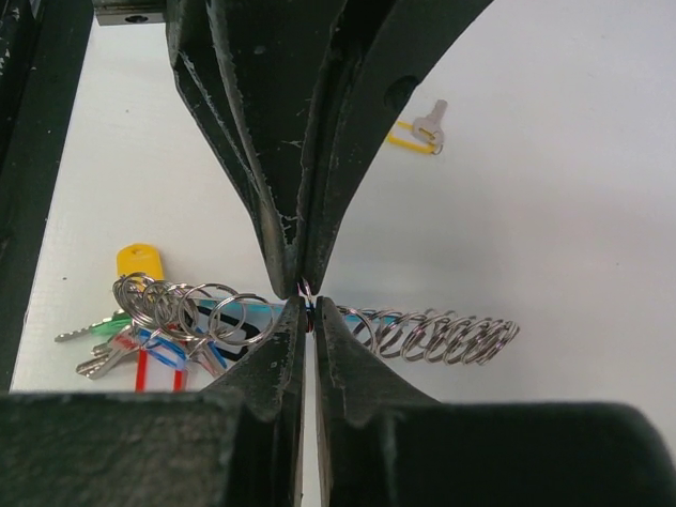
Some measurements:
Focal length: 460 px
(1) i need the depth for pixel column 354, row 219
Tell me briefly.
Solution: Pixel column 354, row 219 sits 0.312 metres from the camera.
(2) Which is farther from the spot the photo was taken from, pixel column 638, row 366 or pixel column 353, row 375? Use a full sentence.
Solution: Ranking pixel column 638, row 366 and pixel column 353, row 375 by depth, the farther comes out as pixel column 638, row 366.
(3) In this image, which is closer: pixel column 101, row 242 or the yellowish-tagged key at column 419, row 131? Use a full sentence.
Solution: For pixel column 101, row 242 versus the yellowish-tagged key at column 419, row 131, closer to the camera is pixel column 101, row 242.
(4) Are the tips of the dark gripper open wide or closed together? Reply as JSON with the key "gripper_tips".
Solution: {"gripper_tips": "closed together"}
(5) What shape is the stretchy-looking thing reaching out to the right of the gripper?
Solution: a spiral coil
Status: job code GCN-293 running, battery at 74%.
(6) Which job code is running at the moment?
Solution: GCN-293
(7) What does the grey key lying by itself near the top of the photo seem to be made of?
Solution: It seems to be made of metal.
